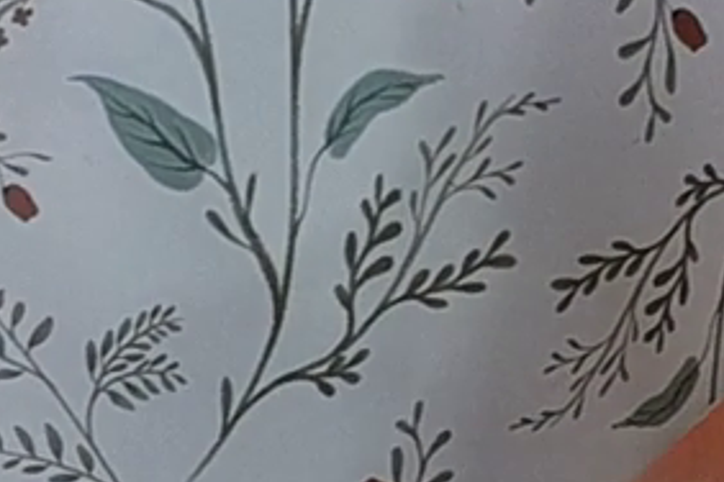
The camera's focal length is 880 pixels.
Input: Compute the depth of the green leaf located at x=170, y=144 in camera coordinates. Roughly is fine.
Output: 7 inches.
